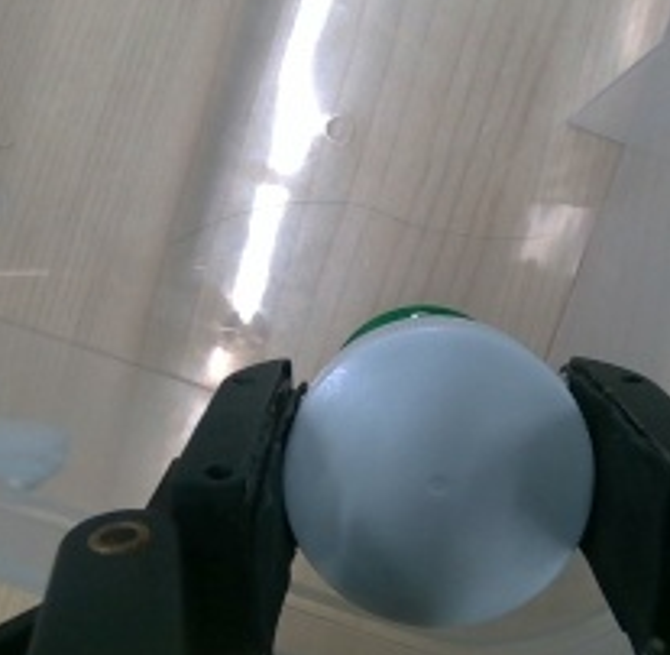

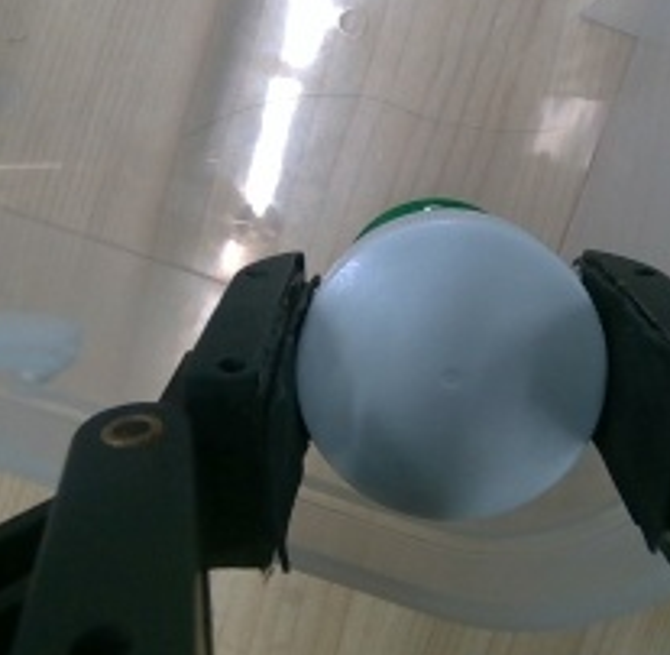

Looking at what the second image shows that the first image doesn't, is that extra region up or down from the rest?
Down.
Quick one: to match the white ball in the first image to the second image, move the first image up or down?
Up.
